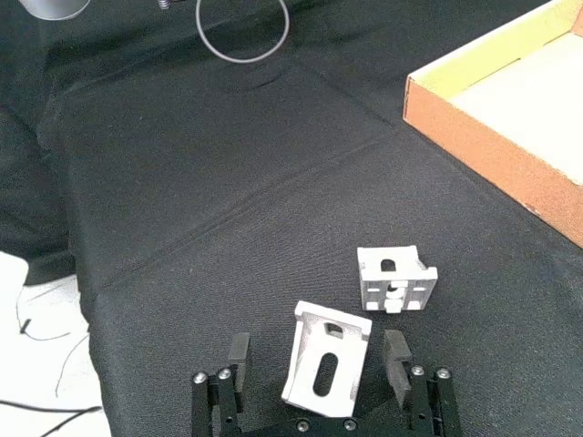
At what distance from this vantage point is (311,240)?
237mm

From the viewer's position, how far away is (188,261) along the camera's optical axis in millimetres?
240

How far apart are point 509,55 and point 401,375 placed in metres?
0.299

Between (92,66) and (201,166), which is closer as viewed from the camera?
(201,166)

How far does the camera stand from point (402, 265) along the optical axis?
208 mm

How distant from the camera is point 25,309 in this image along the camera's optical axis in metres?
1.077

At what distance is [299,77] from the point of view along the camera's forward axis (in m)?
0.346

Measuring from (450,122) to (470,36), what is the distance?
0.557 feet

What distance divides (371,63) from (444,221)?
0.192 meters

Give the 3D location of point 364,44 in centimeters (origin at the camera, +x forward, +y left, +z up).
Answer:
(36.7, -7.6, 18.0)

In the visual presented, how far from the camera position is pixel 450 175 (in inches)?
9.94

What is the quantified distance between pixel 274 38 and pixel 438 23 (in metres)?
0.175

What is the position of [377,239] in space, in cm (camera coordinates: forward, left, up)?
(23.1, -5.6, -1.3)

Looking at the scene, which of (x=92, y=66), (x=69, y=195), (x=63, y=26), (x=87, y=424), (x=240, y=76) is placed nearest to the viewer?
(x=69, y=195)

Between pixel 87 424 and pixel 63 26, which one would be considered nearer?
pixel 63 26

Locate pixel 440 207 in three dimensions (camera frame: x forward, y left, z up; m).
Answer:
(0.239, -0.100, 0.008)

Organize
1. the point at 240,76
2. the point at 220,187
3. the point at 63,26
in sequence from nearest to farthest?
the point at 220,187 → the point at 240,76 → the point at 63,26

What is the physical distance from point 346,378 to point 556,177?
160 mm

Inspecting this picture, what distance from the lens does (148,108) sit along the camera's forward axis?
0.349m

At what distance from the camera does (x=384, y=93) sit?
0.316 m

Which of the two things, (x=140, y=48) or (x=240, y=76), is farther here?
(x=140, y=48)

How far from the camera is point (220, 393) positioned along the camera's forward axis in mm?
126

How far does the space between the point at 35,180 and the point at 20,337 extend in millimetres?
478
